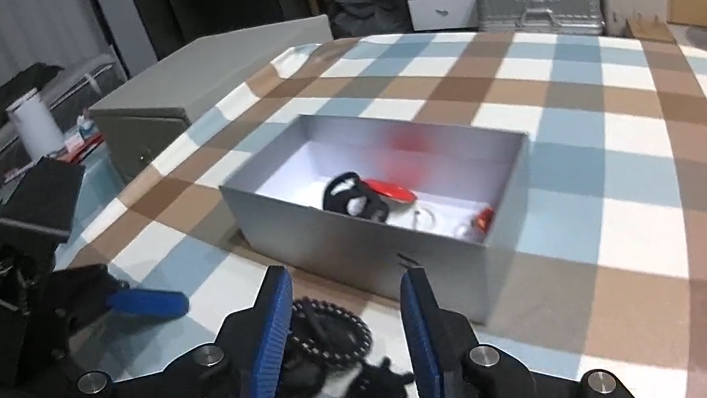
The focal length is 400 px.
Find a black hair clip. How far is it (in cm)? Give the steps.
Position in the image: (344, 188)
Edges: (326, 188), (383, 201)
Size in pixels = √((383 − 326)² + (201 − 188)²) = 58 px
Real size ≈ 3.9 cm
Distance = focal length × real size ÷ size in pixels = 400 × 3.9 ÷ 58 = 26.9 cm
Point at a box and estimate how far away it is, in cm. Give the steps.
Position in the image: (463, 171)
Edges: (349, 285), (394, 120)
Size in pixels = √((394 − 349)² + (285 − 120)²) = 171 px
Real size ≈ 11.6 cm
Distance = focal length × real size ÷ size in pixels = 400 × 11.6 ÷ 171 = 27.1 cm
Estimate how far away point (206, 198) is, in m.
0.379
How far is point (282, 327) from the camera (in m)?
0.101
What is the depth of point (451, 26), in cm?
167.2
